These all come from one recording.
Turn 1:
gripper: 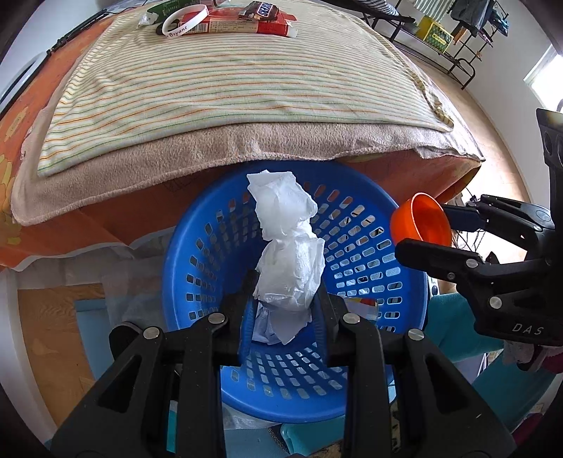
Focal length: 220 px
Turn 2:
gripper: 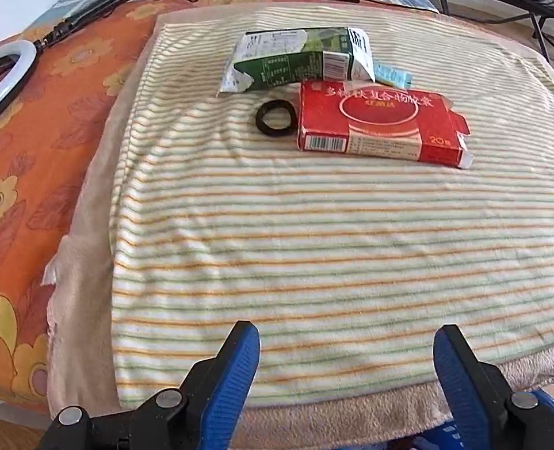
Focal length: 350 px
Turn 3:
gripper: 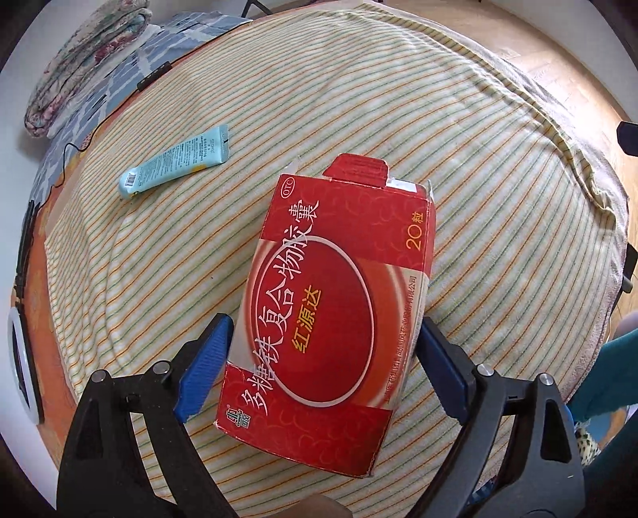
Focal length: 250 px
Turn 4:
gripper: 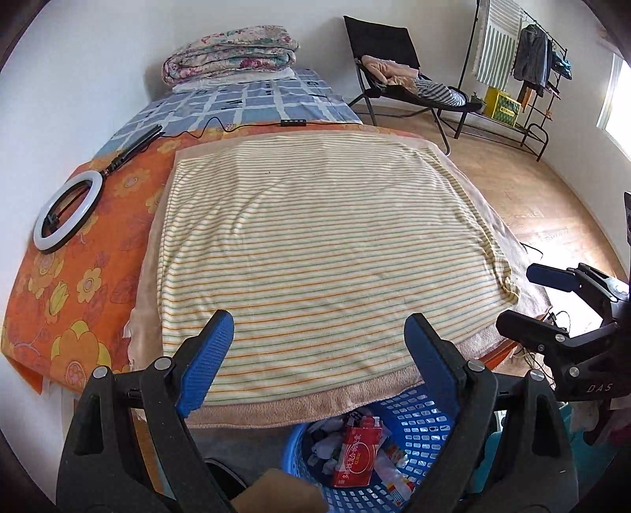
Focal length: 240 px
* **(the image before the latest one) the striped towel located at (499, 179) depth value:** 13 cm
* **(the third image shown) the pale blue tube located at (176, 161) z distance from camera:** 15 cm
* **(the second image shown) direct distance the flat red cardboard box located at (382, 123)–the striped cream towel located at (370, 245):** 11 cm
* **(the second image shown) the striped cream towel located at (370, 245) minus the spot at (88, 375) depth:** 5 cm
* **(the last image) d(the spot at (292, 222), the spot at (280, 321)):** 15 cm
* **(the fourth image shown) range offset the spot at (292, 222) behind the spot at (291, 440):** 13 cm
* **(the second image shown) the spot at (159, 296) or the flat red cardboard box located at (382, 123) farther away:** the flat red cardboard box located at (382, 123)
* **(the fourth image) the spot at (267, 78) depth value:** 107 cm
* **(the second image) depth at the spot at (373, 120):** 28 cm
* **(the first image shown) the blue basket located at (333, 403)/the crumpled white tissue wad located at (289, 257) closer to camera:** the crumpled white tissue wad
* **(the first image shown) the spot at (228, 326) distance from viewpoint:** 8 cm
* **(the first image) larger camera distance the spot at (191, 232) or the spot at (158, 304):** the spot at (158, 304)
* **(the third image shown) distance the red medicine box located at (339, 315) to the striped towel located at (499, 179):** 14 cm
